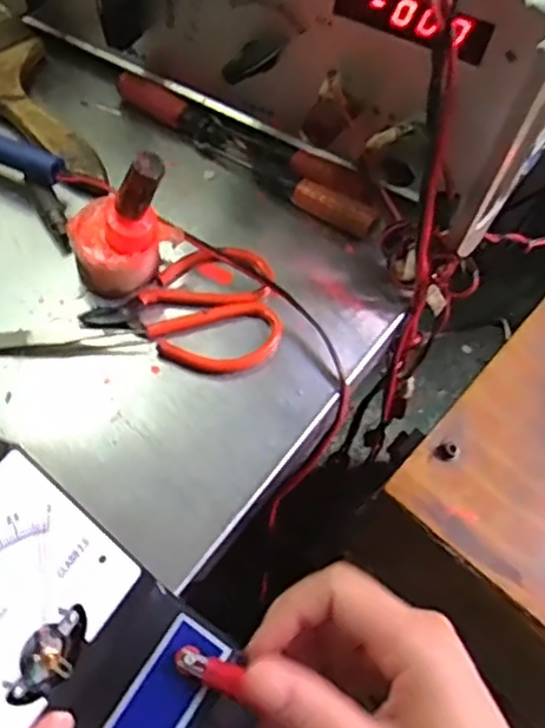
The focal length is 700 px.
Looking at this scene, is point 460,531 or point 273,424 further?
point 460,531

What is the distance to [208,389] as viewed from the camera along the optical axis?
1.204ft

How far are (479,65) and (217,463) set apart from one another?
0.23m

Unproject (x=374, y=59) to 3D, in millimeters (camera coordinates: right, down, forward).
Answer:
(54, -163, 372)

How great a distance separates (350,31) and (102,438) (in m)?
0.25

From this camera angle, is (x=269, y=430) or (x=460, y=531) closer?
(x=269, y=430)

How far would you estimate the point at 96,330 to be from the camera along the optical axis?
0.38 m

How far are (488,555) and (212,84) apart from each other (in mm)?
347

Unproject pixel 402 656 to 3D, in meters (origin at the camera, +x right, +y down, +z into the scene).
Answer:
(0.048, 0.110, 0.279)

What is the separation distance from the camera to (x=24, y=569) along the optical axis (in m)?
0.26

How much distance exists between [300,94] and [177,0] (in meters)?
0.09

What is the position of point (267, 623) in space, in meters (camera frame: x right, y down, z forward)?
(-0.003, 0.106, 0.295)

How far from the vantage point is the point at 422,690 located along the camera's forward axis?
274 millimetres

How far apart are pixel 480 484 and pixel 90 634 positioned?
0.30 meters

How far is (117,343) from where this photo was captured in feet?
1.23

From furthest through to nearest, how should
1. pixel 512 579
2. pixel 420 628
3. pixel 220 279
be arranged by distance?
pixel 512 579
pixel 220 279
pixel 420 628

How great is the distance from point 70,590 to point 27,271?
0.655 feet

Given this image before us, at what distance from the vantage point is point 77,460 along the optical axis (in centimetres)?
34.4

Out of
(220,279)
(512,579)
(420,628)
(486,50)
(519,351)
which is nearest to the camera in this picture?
(420,628)

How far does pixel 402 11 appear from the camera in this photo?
0.35m

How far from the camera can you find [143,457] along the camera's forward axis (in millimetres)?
347

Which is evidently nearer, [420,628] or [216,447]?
[420,628]

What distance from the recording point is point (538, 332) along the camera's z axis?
544 mm
